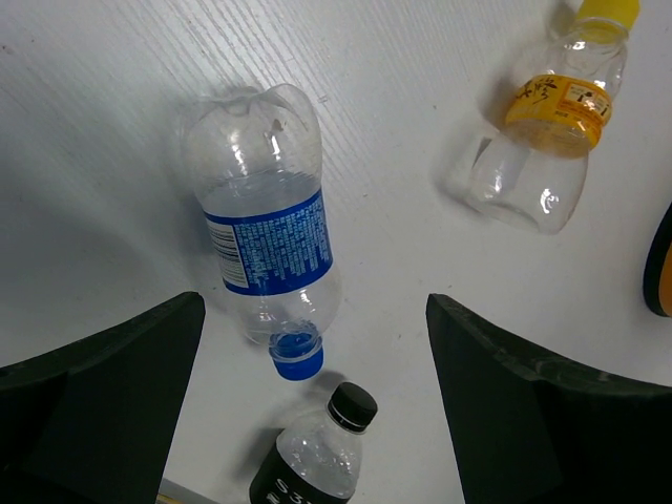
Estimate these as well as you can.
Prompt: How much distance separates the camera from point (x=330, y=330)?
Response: 28.9 centimeters

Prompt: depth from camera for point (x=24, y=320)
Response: 20.5 centimeters

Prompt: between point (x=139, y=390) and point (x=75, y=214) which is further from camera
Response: point (x=75, y=214)

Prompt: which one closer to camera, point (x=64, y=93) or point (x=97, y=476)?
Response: point (x=97, y=476)

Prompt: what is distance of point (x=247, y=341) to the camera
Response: 26.5 centimeters

